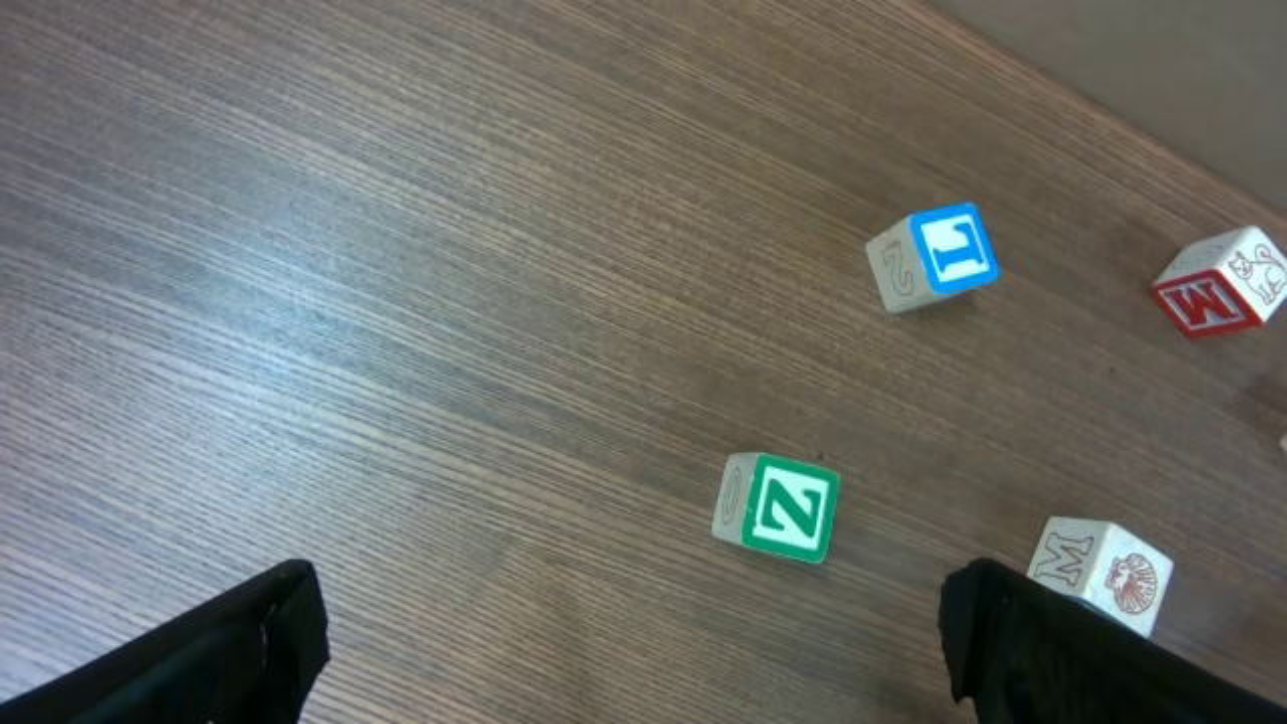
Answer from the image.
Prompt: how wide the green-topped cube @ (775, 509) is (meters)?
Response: 0.039 m, roughly.

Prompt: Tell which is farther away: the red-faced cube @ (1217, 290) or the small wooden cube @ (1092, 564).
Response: The farther one is the red-faced cube.

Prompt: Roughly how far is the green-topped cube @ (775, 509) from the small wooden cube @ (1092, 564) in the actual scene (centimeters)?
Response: The distance is about 12.2 cm.

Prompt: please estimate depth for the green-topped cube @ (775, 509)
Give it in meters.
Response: Somewhere near 0.209 m.

